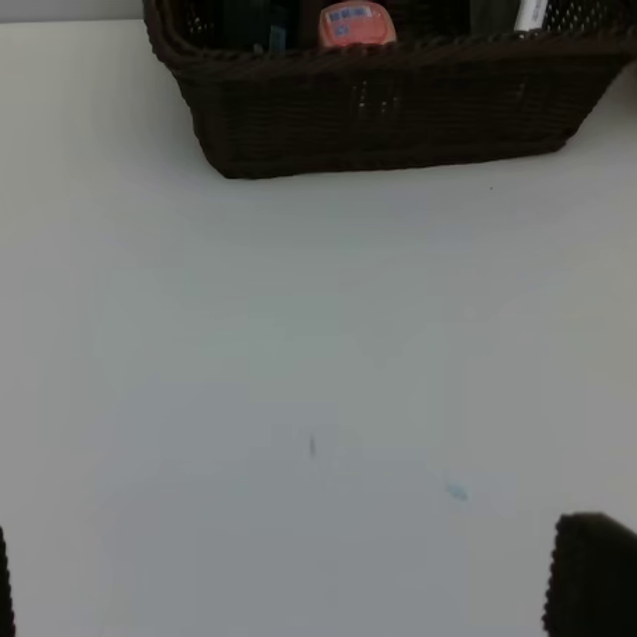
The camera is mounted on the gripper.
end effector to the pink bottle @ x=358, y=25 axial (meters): 0.30
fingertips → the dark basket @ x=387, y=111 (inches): 10
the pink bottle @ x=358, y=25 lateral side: right
